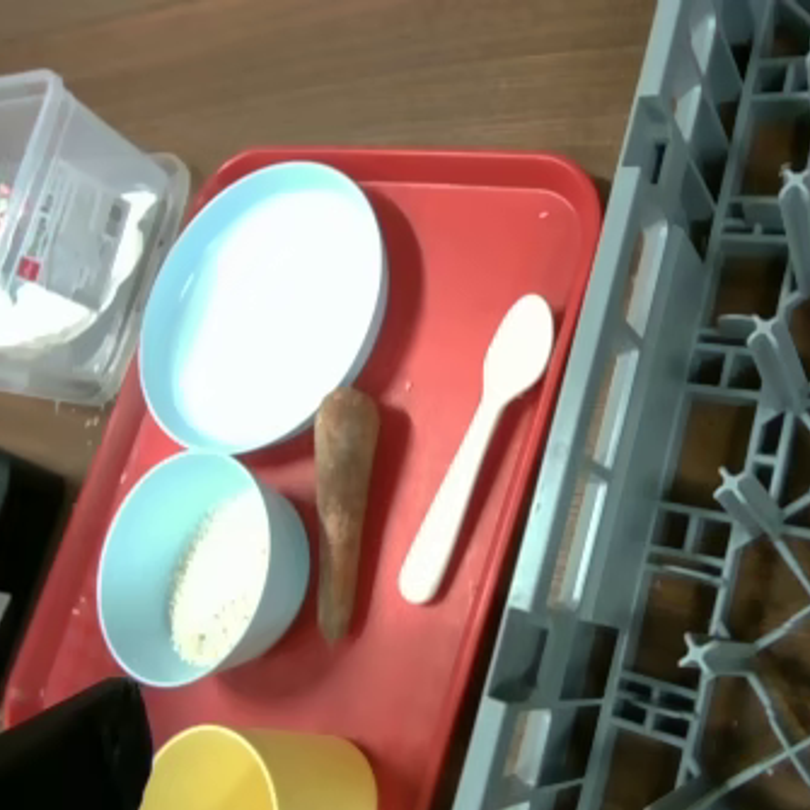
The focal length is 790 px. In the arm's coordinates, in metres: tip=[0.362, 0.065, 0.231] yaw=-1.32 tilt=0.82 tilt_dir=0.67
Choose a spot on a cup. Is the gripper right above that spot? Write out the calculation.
Cup: at (250, 801)
Spot straight below the gripper: (759, 693)
Gap right in the image: about -0.228 m
Gap up in the image: about -0.051 m
Image right, in the arm's axes = (cos(yaw), sin(yaw)) = (cos(-1.32), sin(-1.32)) = (0.248, -0.969)
Image up, in the arm's axes = (-sin(yaw), cos(yaw)) = (0.969, 0.248)
Move = gap right * image right + gap up * image up = -0.228 * (0.248, -0.969) + (-0.051) * (0.969, 0.248) = (-0.106, 0.208) m
New position = tip + move = (0.362, 0.065) + (-0.106, 0.208) = (0.256, 0.273) m
Distance to move = sqrt((-0.106)^2 + 0.208^2) = 0.233 m
Lined up (within 0.02 m)? 0.233 >= 0.02, so no
